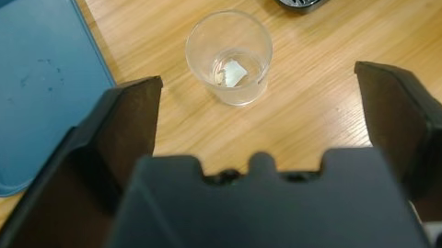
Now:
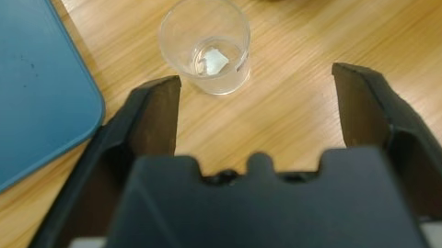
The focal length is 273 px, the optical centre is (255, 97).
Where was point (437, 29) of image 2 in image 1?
out of view
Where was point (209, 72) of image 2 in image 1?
[227, 82]
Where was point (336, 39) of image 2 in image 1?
[352, 56]
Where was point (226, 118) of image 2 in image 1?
[242, 129]
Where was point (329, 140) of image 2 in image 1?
hidden
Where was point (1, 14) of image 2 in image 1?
[30, 19]
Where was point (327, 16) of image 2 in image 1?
[344, 34]
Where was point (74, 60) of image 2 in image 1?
[98, 66]
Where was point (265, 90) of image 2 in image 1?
[281, 102]
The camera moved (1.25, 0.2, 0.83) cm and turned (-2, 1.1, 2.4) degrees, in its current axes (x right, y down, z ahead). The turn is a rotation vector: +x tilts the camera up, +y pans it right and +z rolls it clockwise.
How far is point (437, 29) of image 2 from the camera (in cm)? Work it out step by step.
Same point in image 1: out of view, so can't triangulate
Estimated depth ≈ 29.5 cm
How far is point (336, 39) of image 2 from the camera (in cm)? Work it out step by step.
Same point in image 1: (352, 56)
Lens distortion: small
With the camera's turn undone = (352, 56) rotated by (2, -1.1, -2.4) degrees = (345, 43)
Disparity in x = 345 - 336 = 9 px, too small to triangulate
Estimated depth ≈ 29.6 cm
